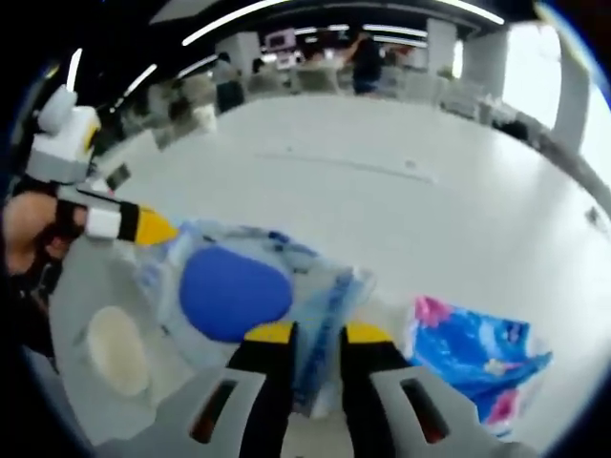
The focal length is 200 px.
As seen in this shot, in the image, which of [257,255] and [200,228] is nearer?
[257,255]

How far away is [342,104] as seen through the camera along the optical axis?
0.56m

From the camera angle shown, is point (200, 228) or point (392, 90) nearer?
point (200, 228)

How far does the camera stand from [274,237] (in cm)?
18.0

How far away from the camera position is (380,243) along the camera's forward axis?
176mm

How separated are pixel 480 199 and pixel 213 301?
33.1 cm

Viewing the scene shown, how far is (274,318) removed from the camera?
4.82 inches

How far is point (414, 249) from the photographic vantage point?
16.8 cm

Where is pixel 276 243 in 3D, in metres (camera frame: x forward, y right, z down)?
(0.173, -0.033, 0.009)

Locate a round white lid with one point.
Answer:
(115, 348)

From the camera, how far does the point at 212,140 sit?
1.422 ft

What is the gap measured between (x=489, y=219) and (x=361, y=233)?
0.575ft

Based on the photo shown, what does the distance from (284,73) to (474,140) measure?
2.93m

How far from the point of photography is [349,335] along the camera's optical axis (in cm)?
9.1

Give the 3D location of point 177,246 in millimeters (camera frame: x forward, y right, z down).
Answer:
(175, -143, 14)

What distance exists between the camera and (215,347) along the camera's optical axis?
0.365 feet

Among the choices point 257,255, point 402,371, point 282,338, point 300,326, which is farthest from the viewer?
point 257,255

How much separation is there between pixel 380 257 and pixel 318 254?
54mm
